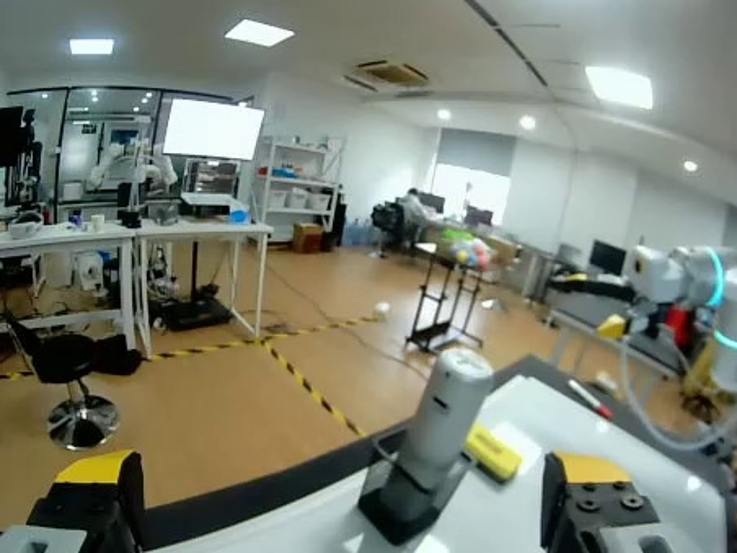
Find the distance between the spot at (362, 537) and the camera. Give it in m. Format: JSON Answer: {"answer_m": 0.268}
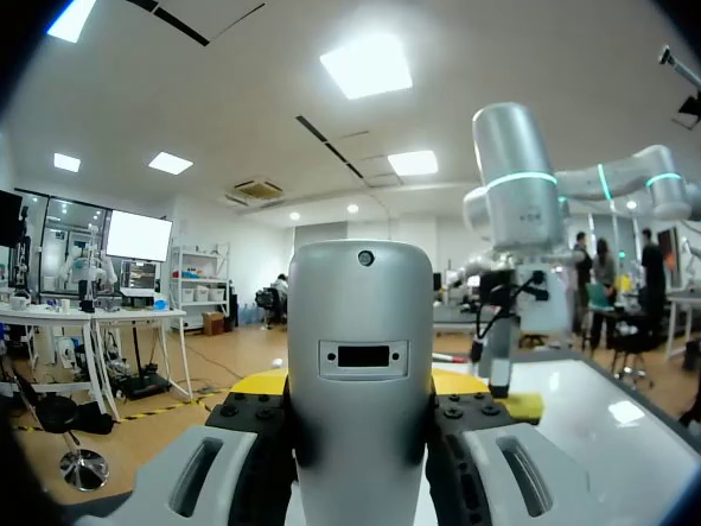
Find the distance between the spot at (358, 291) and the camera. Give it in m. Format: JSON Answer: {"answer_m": 0.075}
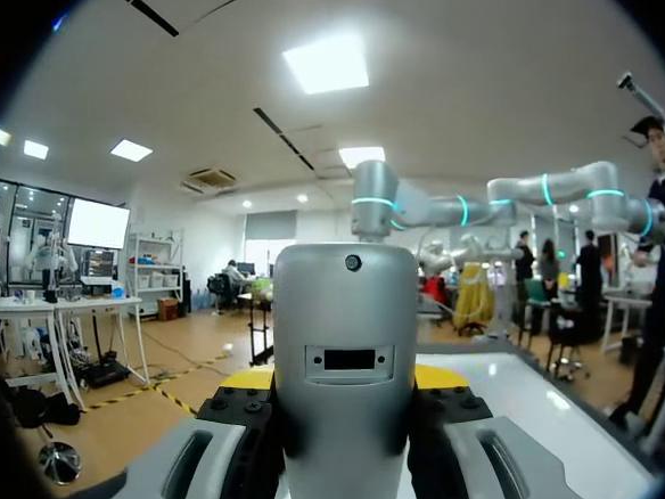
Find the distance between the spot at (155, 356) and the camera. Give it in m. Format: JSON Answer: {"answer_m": 1.943}
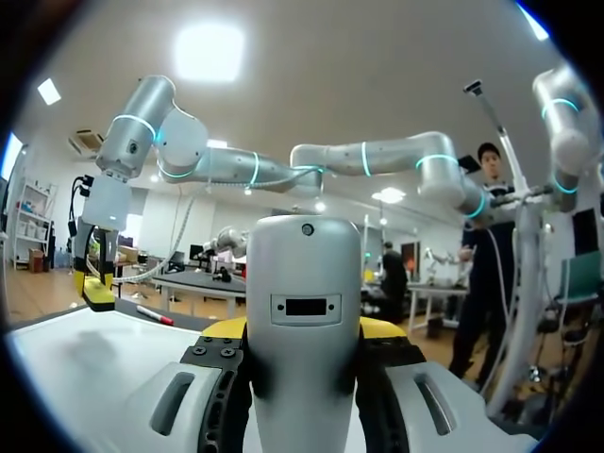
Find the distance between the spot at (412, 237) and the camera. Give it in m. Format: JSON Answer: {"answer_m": 4.816}
